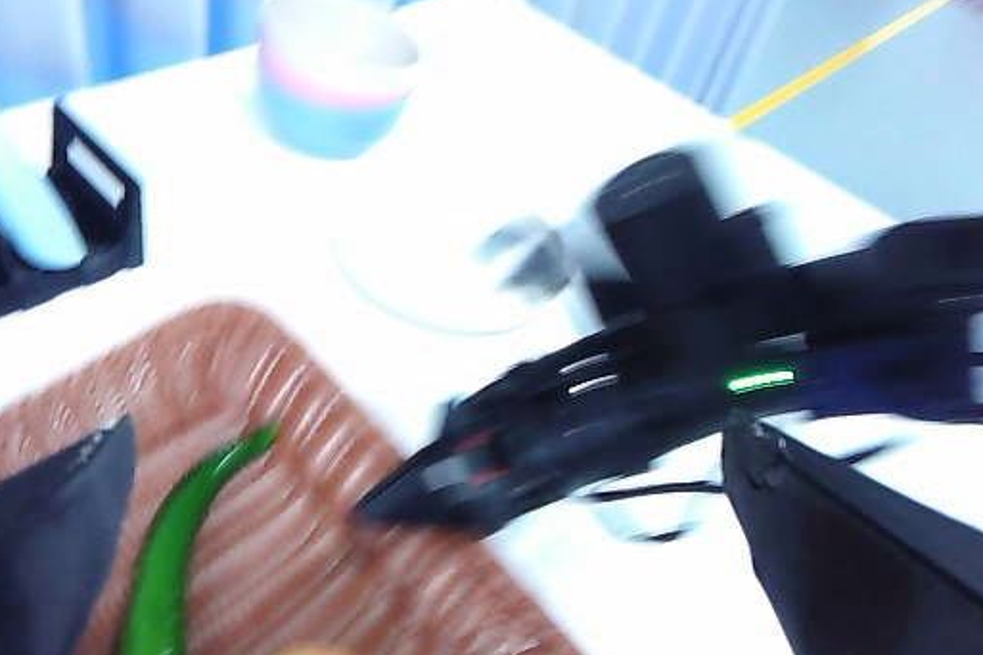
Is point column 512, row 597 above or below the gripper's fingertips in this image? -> In the image, point column 512, row 597 is below the gripper's fingertips.
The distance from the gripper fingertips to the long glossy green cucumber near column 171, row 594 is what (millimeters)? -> roughly 57 millimeters
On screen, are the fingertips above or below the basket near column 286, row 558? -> In the shot, the fingertips are above the basket near column 286, row 558.
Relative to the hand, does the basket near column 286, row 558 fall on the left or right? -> Confirmed: left.
